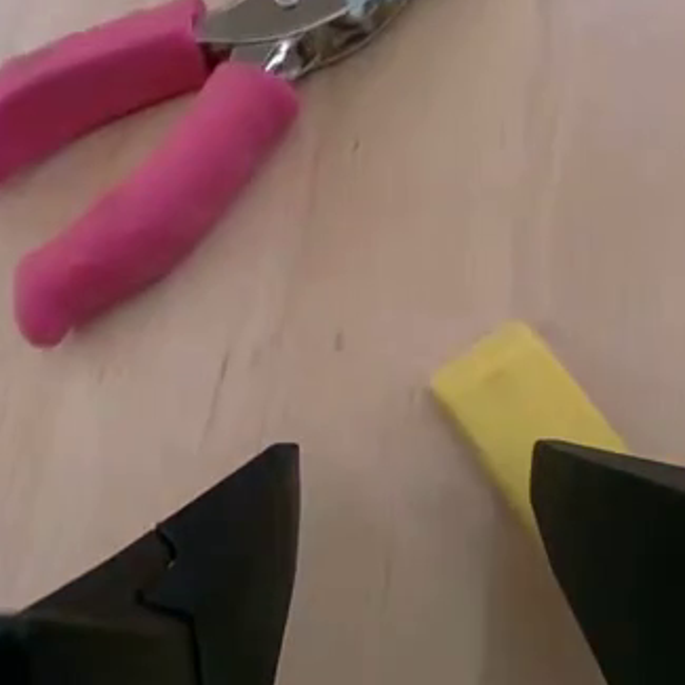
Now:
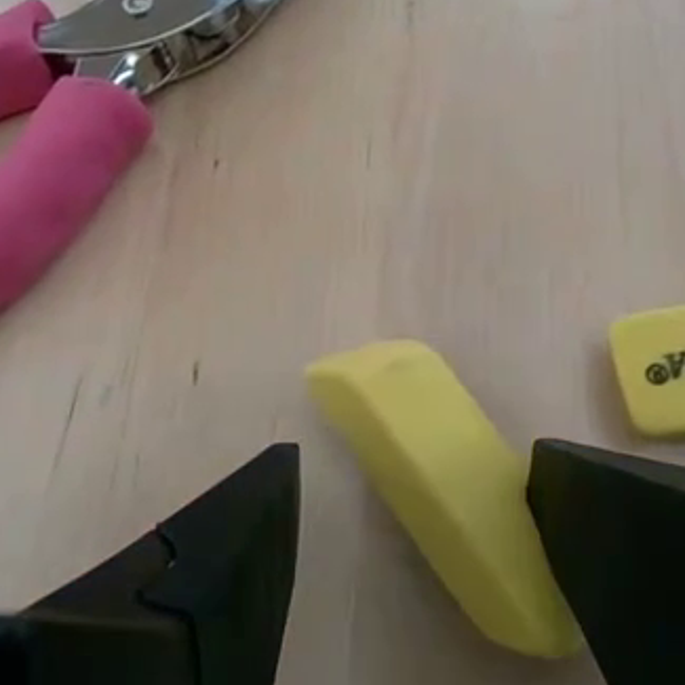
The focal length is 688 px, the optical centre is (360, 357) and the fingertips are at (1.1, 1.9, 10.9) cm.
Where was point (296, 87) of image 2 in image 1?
[430, 75]
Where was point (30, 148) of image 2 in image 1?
[191, 130]
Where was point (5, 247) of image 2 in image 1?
[164, 221]
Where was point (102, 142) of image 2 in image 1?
[252, 125]
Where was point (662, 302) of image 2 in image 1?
out of view
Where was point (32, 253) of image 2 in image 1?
[187, 228]
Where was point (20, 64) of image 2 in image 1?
[179, 52]
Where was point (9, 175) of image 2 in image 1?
[170, 156]
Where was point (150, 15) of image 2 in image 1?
[298, 8]
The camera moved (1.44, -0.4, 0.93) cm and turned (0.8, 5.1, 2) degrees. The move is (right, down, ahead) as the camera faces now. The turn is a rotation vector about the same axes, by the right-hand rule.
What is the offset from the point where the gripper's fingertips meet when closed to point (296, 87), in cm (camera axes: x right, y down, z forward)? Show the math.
In image 1: (430, 75)
Lens distortion: small
Without the rotation = (430, 75) rotated by (-0.8, -5.1, -2) degrees = (359, 86)
Disparity in x = 359 - 296 = 63 px
Pixels from centre = 359 - 360 = -1 px
Depth = (focal length * move right - pixels from centre * move ahead) / disparity = (688 * 1.44 - (-1) * 0.93) / 63 = (990.72 - (-0.93)) / 63 = 991.65 / 63 = 15.7 cm
Right of the camera = (x - centre x) * depth / focal length = (296 - 360) * 15.7 / 688 = -1.5 cm
Down from the camera = (y - centre y) * depth / focal length = (87 - 357) * 15.7 / 688 = -6.2 cm
Offset = (right, down, depth) - fingertips = (-1.5, -6.2, 15.7) - (1.1, 1.9, 10.9) = (-2.6, -8.1, 4.8) cm
Between the fingers? no
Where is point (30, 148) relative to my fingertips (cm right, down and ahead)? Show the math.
In image 1: (191, 130)
Lens distortion: small
Without the rotation = (191, 130) rotated by (-0.8, -5.1, -2) degrees = (117, 142)
Disparity in x = 117 - 30 = 87 px
Pixels from centre = 117 - 360 = -243 px
Depth = (focal length * move right - pixels from centre * move ahead) / disparity = (688 * 1.44 - (-243) * 0.93) / 87 = (990.72 - (-225.99)) / 87 = 1216.71 / 87 = 14.0 cm
Right of the camera = (x - centre x) * depth / focal length = (30 - 360) * 14.0 / 688 = -6.7 cm
Down from the camera = (y - centre y) * depth / focal length = (148 - 357) * 14.0 / 688 = -4.3 cm
Offset = (right, down, depth) - fingertips = (-6.7, -4.3, 14.0) - (1.1, 1.9, 10.9) = (-7.8, -6.2, 3.1) cm
Between the fingers? no
